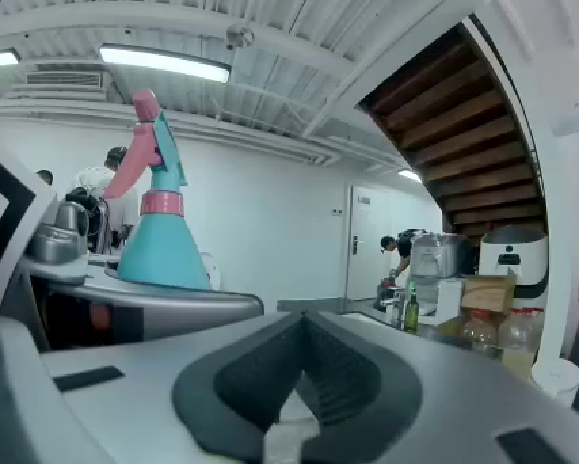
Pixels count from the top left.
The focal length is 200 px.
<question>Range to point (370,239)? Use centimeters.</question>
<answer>I'd say 344.9cm.</answer>
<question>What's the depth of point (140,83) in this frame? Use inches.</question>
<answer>That's 71.9in.</answer>
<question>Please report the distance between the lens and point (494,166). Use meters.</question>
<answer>Approximately 1.468m.</answer>
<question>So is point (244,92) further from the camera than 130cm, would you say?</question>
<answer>Yes.</answer>
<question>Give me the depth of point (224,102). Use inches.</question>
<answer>Roughly 89.5in.</answer>
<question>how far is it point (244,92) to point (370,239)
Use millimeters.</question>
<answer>Roughly 2990mm in a straight line.</answer>
